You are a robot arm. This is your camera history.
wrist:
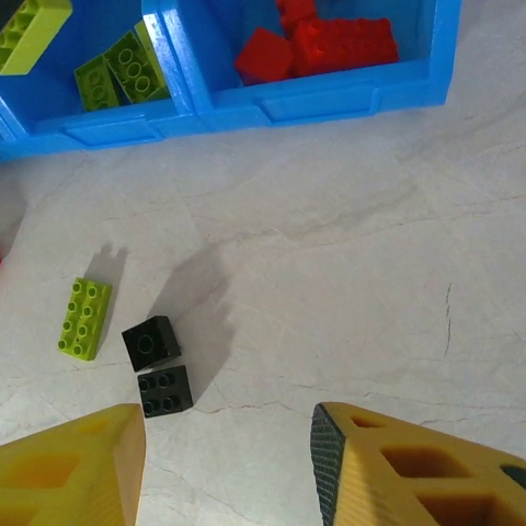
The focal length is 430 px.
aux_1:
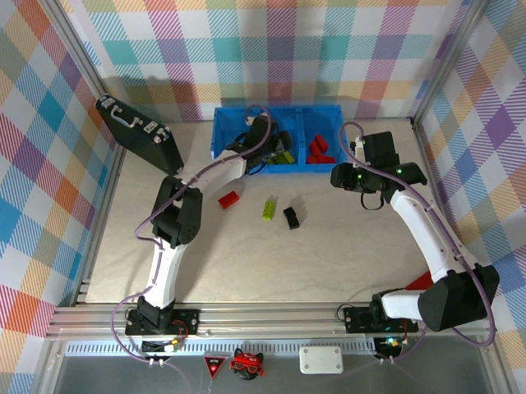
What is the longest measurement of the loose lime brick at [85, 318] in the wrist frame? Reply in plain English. My estimate is 2.5 inches.
